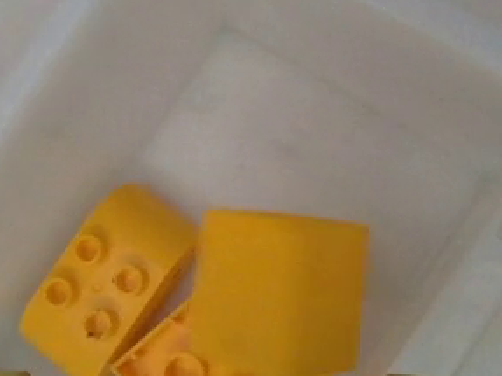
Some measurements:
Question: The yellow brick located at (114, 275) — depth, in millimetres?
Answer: Somewhere near 202 millimetres.

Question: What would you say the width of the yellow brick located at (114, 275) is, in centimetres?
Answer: About 3.2 centimetres, judging by the image.

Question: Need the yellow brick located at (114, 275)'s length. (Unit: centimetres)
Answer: Roughly 5.8 centimetres.

